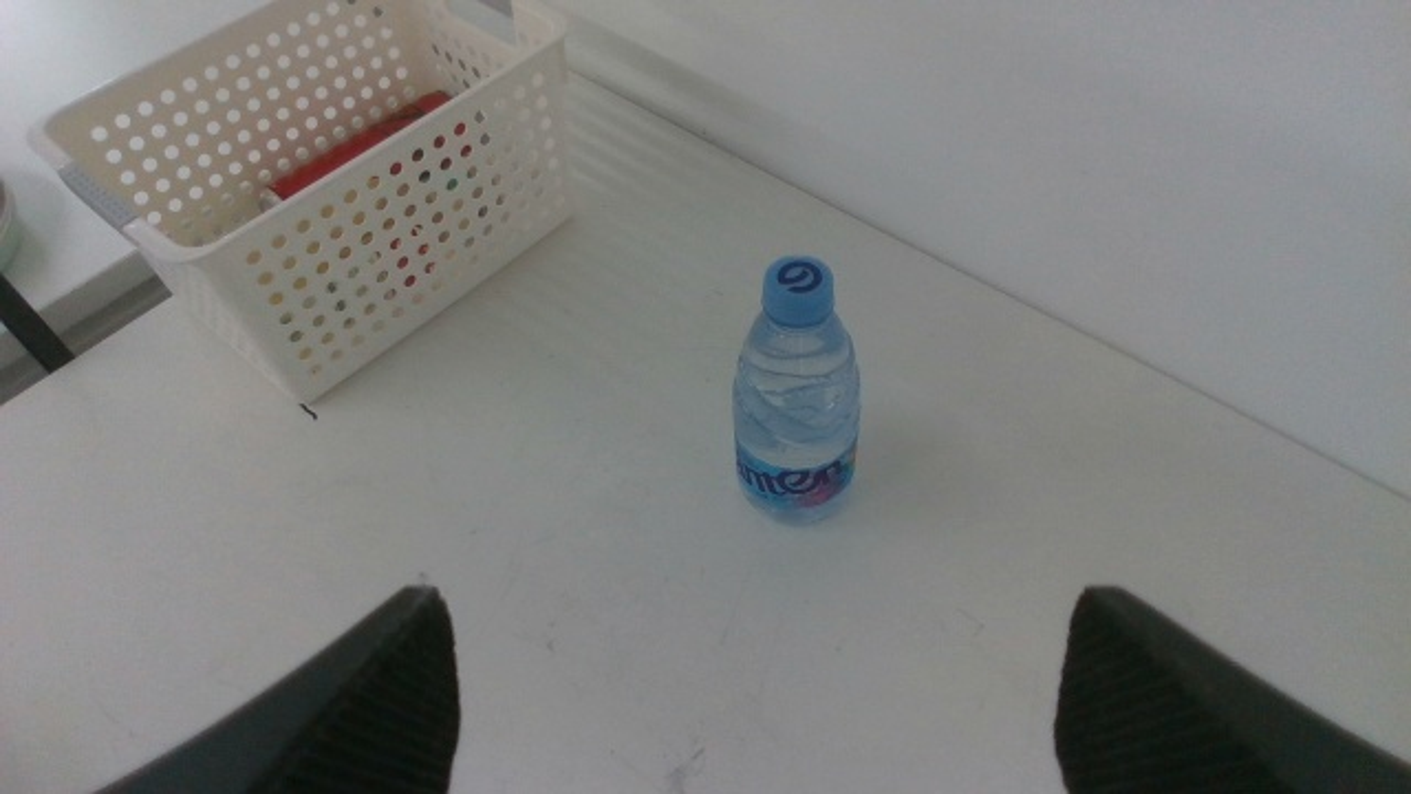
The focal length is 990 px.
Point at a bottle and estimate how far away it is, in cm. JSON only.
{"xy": [796, 373], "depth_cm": 45.5}
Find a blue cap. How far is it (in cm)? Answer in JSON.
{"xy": [796, 301], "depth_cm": 42.5}
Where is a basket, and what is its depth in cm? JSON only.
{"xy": [316, 276], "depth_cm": 54.1}
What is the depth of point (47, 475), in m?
0.580
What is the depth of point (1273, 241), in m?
0.503
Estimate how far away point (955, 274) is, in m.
0.658
